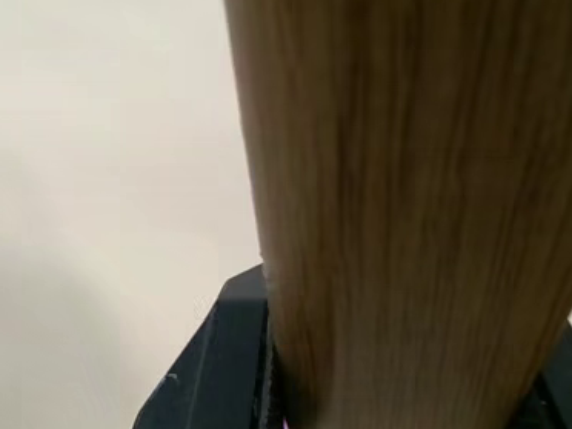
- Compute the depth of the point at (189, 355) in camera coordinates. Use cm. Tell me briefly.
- Roughly 6.5 cm from the viewpoint.
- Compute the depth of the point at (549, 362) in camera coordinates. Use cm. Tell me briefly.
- Roughly 6.4 cm from the viewpoint.
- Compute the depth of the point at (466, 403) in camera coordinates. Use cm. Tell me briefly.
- Roughly 6.4 cm from the viewpoint.
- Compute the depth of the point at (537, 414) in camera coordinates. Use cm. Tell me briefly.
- Roughly 6.1 cm from the viewpoint.
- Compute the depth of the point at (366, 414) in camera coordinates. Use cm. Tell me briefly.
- Roughly 6.7 cm from the viewpoint.
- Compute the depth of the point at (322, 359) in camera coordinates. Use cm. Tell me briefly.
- Roughly 6.2 cm from the viewpoint.
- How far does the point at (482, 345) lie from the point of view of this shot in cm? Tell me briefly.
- Close to 5.8 cm.
